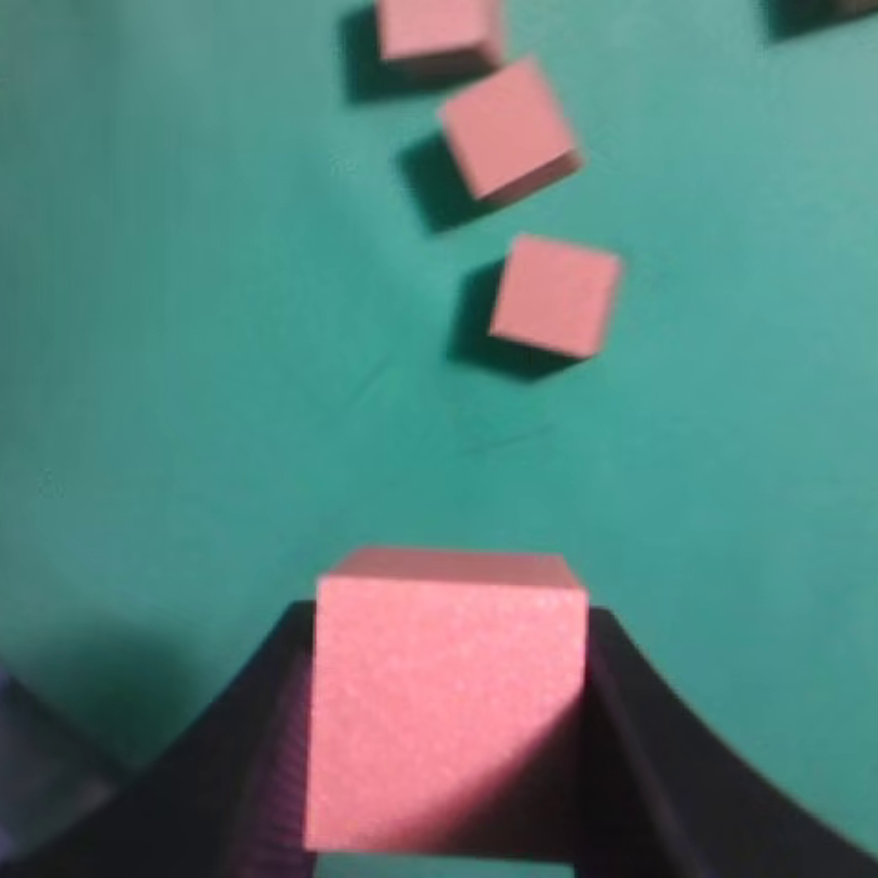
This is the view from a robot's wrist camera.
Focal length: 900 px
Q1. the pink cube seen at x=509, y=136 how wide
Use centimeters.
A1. 3.3 centimeters

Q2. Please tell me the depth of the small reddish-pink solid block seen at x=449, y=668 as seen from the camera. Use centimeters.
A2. 9.8 centimeters

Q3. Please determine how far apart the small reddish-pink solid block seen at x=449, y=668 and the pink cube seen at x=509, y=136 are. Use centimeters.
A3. 19.7 centimeters

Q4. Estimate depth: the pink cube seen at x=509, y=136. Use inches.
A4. 10.3 inches

